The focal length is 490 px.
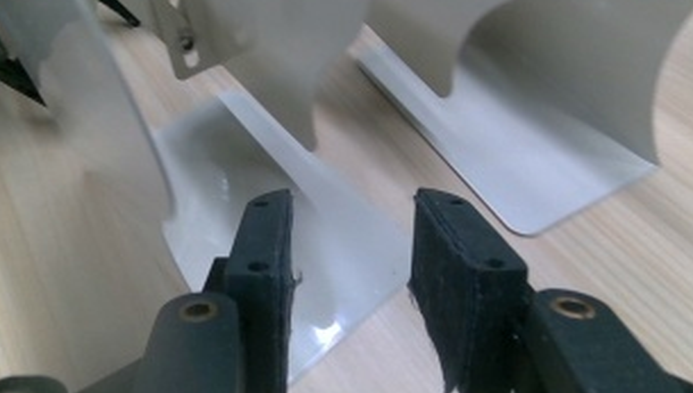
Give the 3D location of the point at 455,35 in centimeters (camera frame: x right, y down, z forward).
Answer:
(4.8, -7.1, 22.3)

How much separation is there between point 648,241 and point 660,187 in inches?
1.31

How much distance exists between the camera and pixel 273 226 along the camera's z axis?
90mm

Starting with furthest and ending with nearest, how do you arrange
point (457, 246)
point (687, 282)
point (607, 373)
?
point (687, 282) → point (457, 246) → point (607, 373)

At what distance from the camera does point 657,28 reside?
222 mm

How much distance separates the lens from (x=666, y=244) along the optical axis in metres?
0.217

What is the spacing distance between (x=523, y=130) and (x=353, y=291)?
0.124 m

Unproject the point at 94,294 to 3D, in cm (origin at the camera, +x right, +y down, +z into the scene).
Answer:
(-10.1, 3.9, 18.8)

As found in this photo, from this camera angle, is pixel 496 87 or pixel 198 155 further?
pixel 496 87

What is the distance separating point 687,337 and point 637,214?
2.18 inches

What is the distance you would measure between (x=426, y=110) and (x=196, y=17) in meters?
0.120

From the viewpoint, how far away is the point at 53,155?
22.9cm

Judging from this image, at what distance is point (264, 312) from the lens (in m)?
0.075

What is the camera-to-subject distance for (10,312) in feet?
0.595

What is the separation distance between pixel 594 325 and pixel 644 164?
0.206 meters

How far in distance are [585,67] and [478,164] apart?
3.07 inches

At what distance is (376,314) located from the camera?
190 millimetres

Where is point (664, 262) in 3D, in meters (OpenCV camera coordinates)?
(0.130, 0.027, 0.211)

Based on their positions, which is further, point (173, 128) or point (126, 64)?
point (126, 64)

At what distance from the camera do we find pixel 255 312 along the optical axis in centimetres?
7.5

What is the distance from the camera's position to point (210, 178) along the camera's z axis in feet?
0.742

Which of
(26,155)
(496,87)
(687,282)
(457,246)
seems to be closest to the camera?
(457,246)

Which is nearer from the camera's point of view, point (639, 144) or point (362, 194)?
point (362, 194)
